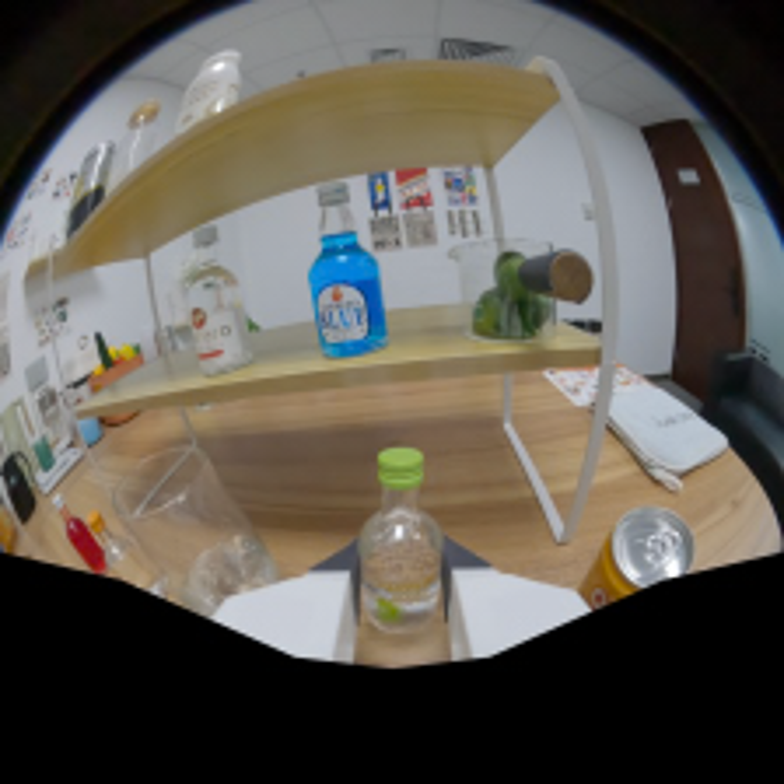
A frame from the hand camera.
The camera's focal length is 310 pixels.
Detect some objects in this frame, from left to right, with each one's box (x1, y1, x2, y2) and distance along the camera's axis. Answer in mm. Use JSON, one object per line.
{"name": "clear glass pitcher", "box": [112, 448, 276, 616], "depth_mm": 94}
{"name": "clear liquor bottle", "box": [182, 224, 252, 374], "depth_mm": 155}
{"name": "blue liquor bottle", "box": [308, 182, 388, 357], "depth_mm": 148}
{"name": "glass jar", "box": [357, 448, 444, 634], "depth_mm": 104}
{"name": "clear glass pitcher", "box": [448, 238, 556, 340], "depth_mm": 146}

